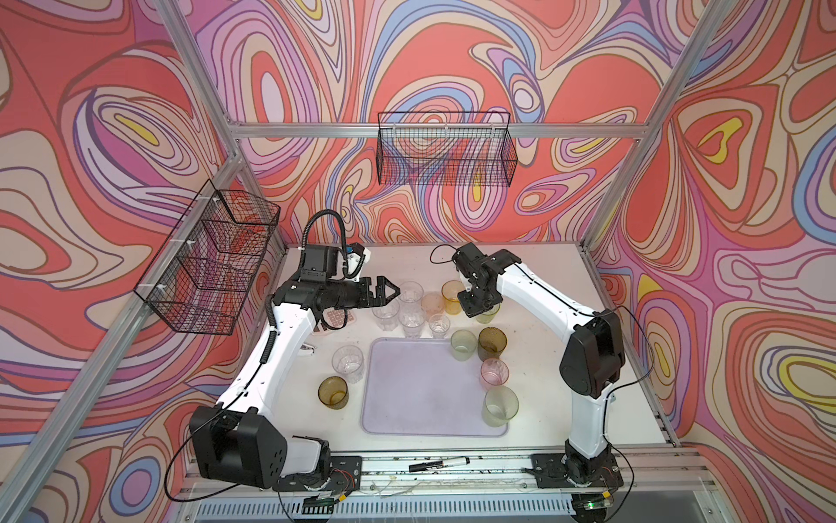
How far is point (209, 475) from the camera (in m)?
0.42
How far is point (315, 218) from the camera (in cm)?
60.9
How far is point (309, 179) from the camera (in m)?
1.05
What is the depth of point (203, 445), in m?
0.41
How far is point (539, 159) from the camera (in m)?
1.01
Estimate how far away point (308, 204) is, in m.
1.13
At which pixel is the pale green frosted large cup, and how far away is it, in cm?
(500, 404), 83.7 cm
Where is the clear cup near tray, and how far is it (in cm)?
(348, 360), 91.6 cm
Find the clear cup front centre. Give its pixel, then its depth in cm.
(412, 317), 100.5 cm
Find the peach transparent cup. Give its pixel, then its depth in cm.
(432, 303), 100.6 cm
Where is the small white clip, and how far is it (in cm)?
(307, 350), 93.5 cm
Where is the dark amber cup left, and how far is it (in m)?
(333, 392), 0.857 m
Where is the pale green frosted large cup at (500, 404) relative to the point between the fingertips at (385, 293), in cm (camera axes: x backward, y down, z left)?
-5.3, 29.4, -29.8
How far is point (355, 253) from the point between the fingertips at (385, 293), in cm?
13.2
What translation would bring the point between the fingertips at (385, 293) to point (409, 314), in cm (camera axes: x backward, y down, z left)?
-21.1, 7.9, -5.2
